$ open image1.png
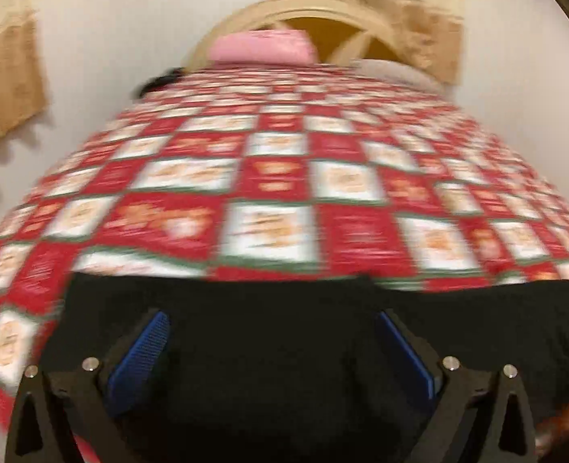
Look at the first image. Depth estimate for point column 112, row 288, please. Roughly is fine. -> 0.15 m or so.
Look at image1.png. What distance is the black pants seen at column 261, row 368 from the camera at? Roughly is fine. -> Close to 0.13 m.
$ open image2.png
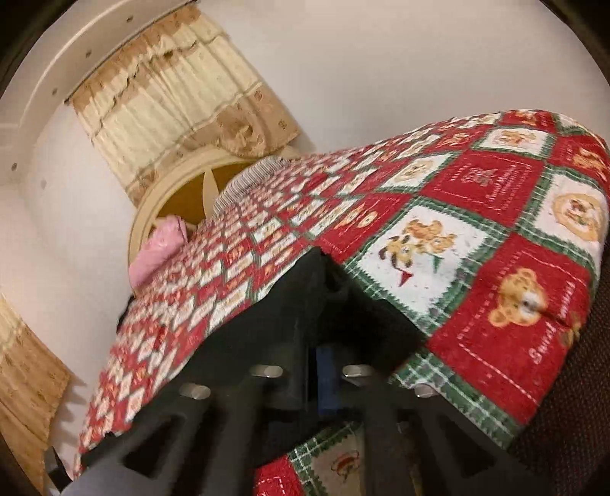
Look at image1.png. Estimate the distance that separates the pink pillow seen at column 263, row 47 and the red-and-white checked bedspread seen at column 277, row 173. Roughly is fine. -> Somewhere around 1.20 m.
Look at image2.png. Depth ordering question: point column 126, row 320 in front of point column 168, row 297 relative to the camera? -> no
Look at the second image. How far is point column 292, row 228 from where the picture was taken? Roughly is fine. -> 0.48 m.
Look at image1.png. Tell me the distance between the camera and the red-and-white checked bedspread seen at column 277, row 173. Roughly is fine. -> It's roughly 0.31 m from the lens.
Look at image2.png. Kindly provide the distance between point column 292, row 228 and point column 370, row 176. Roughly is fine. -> They're about 0.19 m apart.
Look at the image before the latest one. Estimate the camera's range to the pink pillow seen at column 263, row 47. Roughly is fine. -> That's 1.07 m.
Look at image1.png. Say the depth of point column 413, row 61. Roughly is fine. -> 1.29 m.
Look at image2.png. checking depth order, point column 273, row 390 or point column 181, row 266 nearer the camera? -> Pretty sure it's point column 273, row 390.
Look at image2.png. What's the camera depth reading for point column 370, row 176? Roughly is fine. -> That's 0.36 m.
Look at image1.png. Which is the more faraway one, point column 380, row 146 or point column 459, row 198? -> point column 380, row 146
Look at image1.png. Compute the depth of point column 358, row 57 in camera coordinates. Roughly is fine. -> 1.36 m, roughly.
